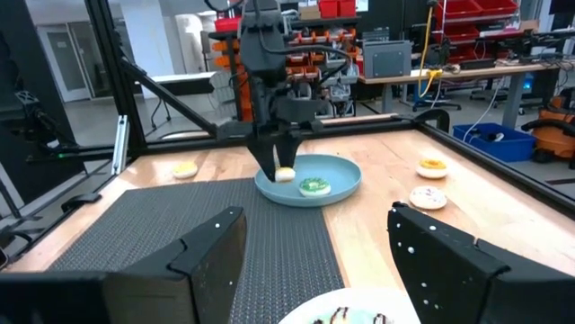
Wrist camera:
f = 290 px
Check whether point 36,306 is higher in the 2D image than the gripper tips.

no

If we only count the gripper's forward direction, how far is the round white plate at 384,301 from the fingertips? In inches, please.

about 3.8 inches

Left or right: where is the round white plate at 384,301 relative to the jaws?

right

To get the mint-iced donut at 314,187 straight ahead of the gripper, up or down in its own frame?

down

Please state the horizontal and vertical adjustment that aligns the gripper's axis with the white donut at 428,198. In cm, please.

right 18.3 centimetres; down 13.3 centimetres

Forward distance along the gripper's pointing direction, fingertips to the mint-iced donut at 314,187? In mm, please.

about 329 millimetres

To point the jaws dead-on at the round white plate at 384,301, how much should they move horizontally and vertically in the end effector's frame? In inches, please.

right 2.7 inches; down 5.6 inches

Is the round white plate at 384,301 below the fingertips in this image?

yes

